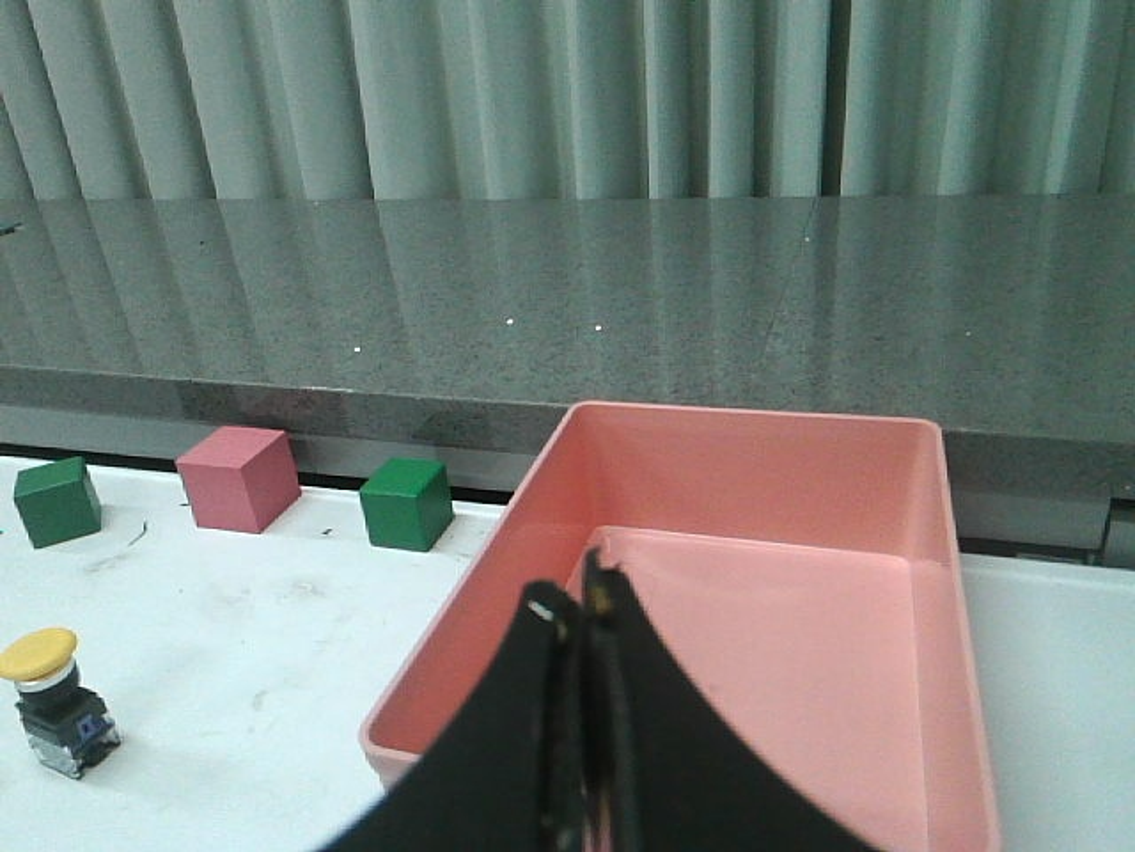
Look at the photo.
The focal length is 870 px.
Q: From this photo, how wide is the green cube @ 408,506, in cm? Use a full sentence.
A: To grasp the green cube @ 408,506, the gripper must open about 6.6cm.
